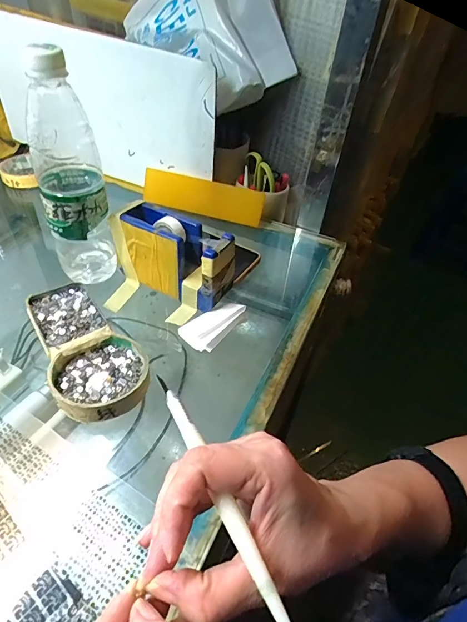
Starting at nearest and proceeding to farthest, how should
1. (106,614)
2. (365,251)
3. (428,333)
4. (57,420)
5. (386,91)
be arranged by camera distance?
(106,614), (57,420), (386,91), (365,251), (428,333)

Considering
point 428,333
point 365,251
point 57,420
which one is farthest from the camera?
point 428,333

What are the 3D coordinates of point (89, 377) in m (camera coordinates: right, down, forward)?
(-0.127, 0.059, 0.339)

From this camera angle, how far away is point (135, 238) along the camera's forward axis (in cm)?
40.9

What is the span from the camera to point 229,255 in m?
0.404

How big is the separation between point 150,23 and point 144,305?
1.384ft

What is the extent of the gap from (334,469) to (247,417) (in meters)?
0.937

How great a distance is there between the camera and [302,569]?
0.185m

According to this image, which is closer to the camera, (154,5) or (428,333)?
(154,5)

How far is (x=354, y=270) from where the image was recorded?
1.261m

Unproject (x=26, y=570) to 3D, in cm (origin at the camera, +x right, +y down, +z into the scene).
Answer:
(-13.1, 16.4, 24.2)

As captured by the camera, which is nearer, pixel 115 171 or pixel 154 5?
pixel 154 5

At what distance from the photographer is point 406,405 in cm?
180.5

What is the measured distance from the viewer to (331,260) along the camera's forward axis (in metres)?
0.526

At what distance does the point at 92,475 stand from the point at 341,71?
1.639 ft

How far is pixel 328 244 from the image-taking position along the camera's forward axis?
54.9 cm

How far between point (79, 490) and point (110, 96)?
1.747 feet

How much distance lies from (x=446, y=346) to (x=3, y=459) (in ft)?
5.426

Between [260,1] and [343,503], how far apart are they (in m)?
0.590

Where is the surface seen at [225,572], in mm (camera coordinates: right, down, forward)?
(-4, 122, 178)

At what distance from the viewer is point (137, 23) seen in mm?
567

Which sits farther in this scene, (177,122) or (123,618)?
(177,122)

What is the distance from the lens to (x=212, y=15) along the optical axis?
509 mm
